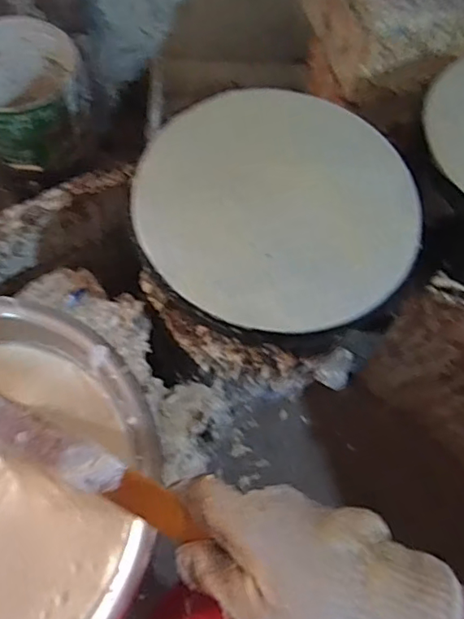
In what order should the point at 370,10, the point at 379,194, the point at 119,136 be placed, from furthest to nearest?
the point at 119,136, the point at 370,10, the point at 379,194

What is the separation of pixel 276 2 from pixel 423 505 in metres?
1.50

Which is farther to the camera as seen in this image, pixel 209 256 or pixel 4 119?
pixel 4 119

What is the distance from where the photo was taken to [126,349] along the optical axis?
897 millimetres

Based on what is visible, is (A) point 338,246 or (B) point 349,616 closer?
(B) point 349,616

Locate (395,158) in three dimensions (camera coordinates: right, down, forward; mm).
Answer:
(239, -222, 762)

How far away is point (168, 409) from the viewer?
2.740ft

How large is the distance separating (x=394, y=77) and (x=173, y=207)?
591 millimetres

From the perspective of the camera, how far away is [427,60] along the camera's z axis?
1.00m

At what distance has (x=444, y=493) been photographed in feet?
4.64

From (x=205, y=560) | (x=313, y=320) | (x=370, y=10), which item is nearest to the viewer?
(x=205, y=560)

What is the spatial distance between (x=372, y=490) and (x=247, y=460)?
34.5 cm

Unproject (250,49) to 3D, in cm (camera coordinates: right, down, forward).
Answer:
(6.1, -85.1, 167.4)

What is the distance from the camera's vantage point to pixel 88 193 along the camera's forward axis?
930 mm

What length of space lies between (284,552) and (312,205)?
0.52 m

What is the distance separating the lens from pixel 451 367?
40.94 inches

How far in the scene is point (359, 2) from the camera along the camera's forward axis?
0.95 m

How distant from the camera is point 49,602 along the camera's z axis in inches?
27.41

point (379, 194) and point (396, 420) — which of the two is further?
point (396, 420)

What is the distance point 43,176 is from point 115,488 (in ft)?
4.23

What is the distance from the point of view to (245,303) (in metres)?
0.66

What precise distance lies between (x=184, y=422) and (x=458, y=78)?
711 mm

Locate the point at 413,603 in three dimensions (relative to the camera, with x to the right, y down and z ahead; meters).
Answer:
(0.084, 0.136, 0.256)
